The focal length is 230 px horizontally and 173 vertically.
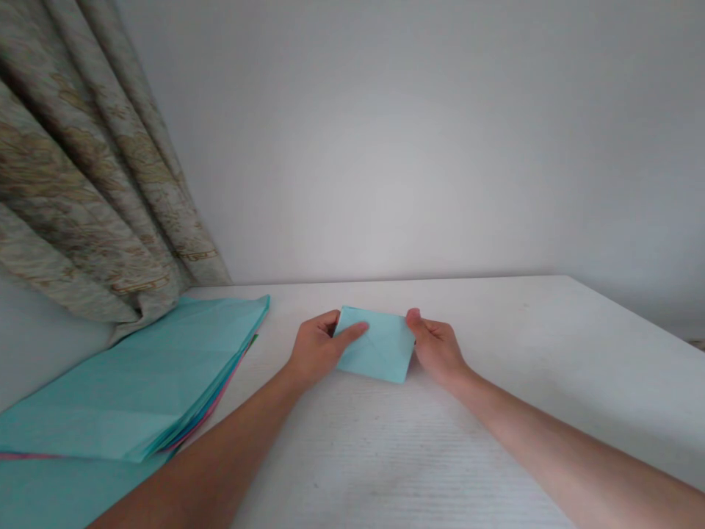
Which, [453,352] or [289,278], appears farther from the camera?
[289,278]

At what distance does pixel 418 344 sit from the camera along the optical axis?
283mm

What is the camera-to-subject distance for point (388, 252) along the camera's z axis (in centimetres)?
56.0

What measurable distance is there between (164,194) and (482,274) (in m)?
0.66

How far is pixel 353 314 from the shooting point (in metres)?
0.31

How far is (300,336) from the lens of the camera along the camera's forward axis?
0.29m

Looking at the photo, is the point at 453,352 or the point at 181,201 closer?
the point at 453,352

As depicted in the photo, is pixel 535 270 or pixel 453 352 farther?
pixel 535 270

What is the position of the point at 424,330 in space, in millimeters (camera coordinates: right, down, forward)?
(89, 107, 285)

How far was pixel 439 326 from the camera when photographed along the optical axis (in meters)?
0.29

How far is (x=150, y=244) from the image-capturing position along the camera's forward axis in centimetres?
35.4

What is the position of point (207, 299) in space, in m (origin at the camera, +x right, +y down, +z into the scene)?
(-0.305, 0.097, 0.493)

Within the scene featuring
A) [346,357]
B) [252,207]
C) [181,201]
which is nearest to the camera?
[346,357]

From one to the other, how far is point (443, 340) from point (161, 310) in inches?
18.99

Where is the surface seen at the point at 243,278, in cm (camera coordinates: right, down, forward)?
(-27.7, 4.6, 59.1)

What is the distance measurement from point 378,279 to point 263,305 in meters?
0.26

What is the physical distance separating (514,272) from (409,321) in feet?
1.33

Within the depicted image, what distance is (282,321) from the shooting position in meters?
0.43

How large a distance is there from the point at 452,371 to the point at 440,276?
31.8 centimetres

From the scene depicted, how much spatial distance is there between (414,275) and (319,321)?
12.57 inches

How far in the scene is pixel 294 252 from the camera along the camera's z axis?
0.63 metres

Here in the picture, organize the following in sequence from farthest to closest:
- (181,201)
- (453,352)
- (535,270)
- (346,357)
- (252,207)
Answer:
(252,207) > (535,270) > (181,201) > (346,357) > (453,352)

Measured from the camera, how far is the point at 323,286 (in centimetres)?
53.3
